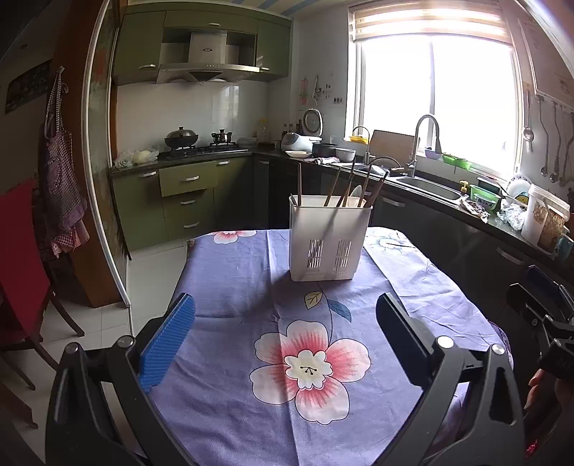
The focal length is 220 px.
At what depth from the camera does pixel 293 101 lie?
79.01 inches

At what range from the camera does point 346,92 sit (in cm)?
155.2

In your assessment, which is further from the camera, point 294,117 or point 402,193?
point 294,117

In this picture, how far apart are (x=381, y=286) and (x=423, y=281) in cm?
11.9

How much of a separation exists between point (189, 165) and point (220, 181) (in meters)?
0.346

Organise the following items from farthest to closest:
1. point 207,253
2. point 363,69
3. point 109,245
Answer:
point 363,69 → point 109,245 → point 207,253

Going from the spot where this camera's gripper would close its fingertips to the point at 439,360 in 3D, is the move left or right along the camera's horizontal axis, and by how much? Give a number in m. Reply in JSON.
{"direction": "right", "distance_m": 0.057}

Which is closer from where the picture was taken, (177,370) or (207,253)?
(177,370)

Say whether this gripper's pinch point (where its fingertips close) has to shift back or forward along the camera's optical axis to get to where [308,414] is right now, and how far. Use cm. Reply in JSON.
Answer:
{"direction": "forward", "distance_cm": 6.4}

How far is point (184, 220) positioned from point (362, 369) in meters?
1.861

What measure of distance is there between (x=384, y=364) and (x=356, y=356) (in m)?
0.045

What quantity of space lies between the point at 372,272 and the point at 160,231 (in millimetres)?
1784

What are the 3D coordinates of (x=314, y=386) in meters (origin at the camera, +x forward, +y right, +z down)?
(0.233, 0.038, 0.195)

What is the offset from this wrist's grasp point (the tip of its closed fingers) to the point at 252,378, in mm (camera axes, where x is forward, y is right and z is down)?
(110, -42, 152)

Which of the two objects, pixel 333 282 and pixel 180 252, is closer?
pixel 333 282

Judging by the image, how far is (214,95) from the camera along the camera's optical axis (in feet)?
6.316

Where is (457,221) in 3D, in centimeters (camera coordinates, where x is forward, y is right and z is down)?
(69.8, 70.1, -5.5)

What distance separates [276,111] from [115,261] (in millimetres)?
2160

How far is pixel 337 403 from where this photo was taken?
208mm

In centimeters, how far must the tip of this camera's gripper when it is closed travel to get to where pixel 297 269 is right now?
28.7

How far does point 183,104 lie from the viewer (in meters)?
1.788

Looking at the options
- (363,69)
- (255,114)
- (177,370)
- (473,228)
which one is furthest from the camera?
(255,114)

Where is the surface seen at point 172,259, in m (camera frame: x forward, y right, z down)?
(1.699, -0.957, 0.211)

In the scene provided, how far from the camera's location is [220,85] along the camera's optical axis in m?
1.909

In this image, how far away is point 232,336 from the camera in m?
0.303

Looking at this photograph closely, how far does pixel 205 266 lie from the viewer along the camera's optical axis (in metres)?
0.462

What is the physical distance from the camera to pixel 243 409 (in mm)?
198
